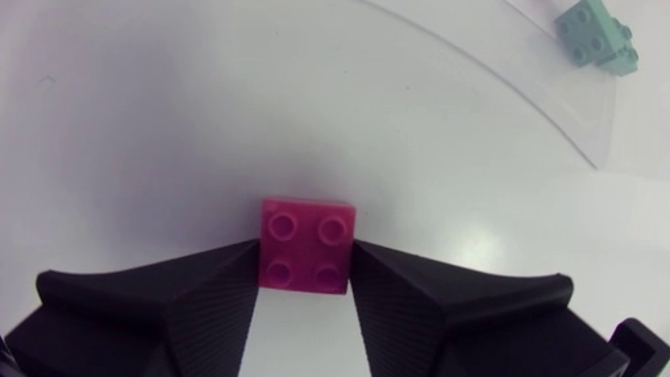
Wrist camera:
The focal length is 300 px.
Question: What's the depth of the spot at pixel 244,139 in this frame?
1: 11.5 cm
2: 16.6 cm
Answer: 1

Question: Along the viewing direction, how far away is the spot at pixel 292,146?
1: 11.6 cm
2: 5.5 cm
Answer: 1

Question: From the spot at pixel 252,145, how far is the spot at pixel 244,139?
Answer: 0.4 cm

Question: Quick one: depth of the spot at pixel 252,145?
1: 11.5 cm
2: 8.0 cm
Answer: 1

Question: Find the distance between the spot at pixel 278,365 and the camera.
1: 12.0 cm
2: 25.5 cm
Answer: 1

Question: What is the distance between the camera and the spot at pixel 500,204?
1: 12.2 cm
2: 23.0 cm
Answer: 1

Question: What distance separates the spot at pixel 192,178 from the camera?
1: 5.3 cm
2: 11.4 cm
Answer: 2

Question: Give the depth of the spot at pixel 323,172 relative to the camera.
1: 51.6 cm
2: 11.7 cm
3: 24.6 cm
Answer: 2

